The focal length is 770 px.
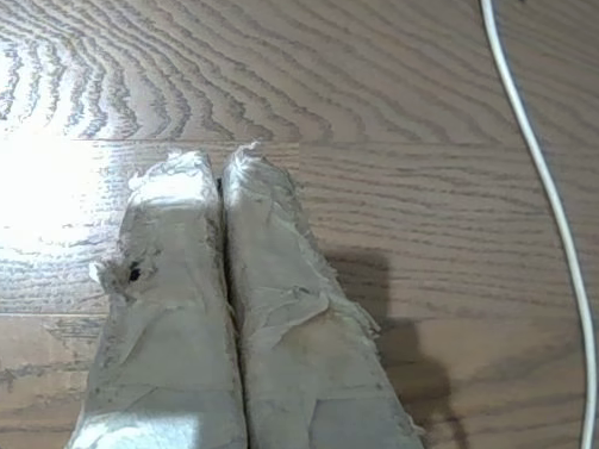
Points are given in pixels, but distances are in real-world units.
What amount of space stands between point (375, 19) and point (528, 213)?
7.47 inches

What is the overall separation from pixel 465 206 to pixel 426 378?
13.5 cm

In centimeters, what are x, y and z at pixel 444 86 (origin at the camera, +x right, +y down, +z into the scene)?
(10.7, -10.6, 62.1)

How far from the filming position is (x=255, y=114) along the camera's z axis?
59.5cm

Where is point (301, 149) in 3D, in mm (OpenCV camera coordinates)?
(-1, -57, 602)

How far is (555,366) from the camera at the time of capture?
640 mm

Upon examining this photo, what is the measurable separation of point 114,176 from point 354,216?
18.6 cm

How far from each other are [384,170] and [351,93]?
0.064 meters

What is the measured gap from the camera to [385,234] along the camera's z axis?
0.614 meters

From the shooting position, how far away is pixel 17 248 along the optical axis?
562 mm

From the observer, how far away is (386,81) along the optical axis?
2.011ft

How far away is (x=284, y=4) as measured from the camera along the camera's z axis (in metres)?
0.599

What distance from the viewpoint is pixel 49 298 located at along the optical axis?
567 mm

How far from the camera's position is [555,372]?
64.0 cm

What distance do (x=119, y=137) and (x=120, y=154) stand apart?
0.51 inches

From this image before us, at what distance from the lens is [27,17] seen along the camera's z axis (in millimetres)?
562

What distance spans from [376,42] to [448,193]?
5.06 inches

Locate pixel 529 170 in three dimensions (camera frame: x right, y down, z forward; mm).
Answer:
(171, -41, 632)
